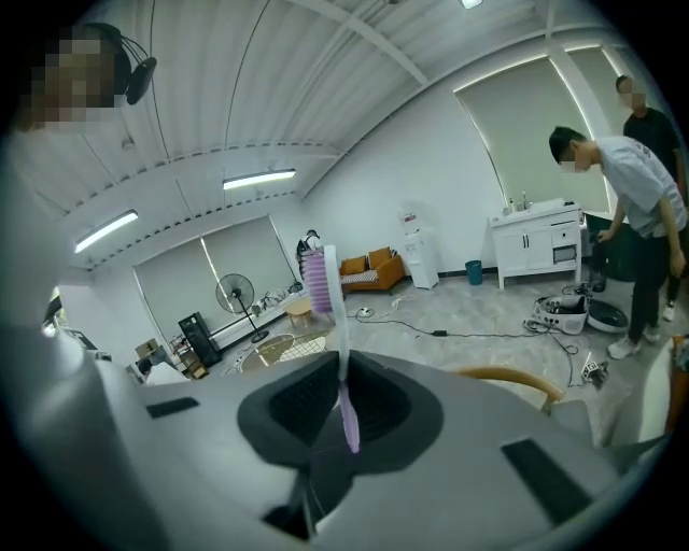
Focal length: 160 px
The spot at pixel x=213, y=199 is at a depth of 242 centimetres.
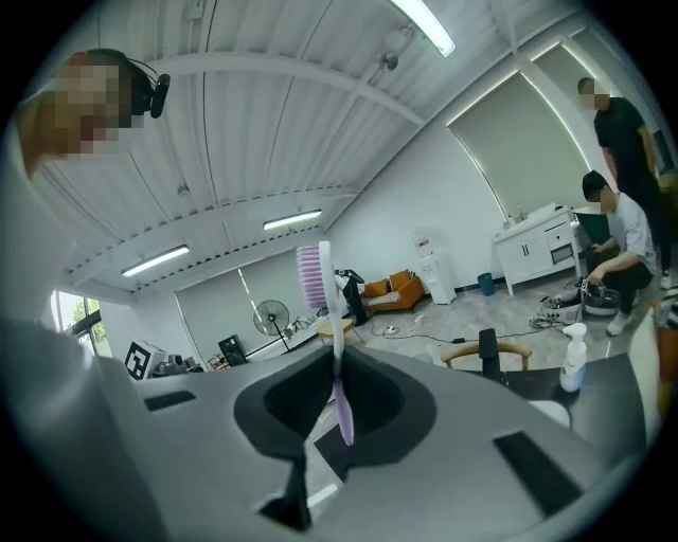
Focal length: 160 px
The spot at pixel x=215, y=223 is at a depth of 220 centimetres.
